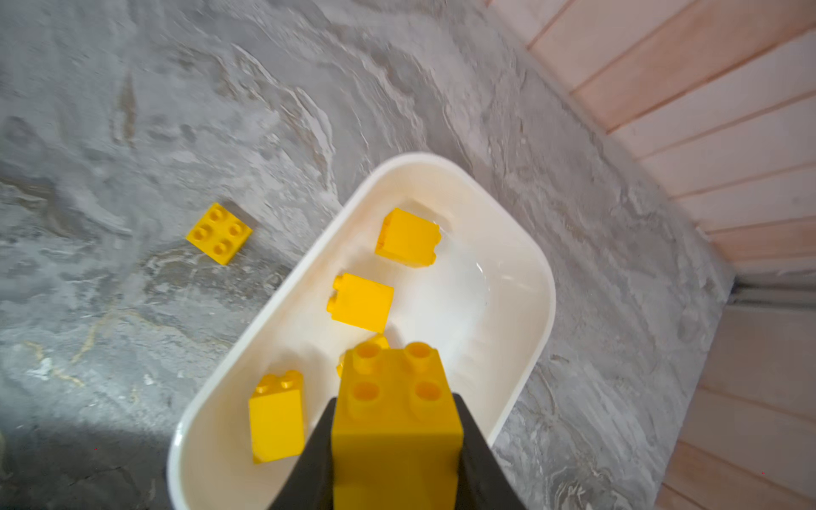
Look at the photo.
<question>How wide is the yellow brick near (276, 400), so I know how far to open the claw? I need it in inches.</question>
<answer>I'd estimate 1.3 in.</answer>
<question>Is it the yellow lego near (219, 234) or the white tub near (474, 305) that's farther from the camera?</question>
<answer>the white tub</answer>
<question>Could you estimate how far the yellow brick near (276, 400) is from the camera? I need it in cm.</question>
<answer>18.5 cm or so.</answer>
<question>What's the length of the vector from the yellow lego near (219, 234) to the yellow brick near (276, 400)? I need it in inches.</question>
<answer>Around 4.5 in, point to point.</answer>
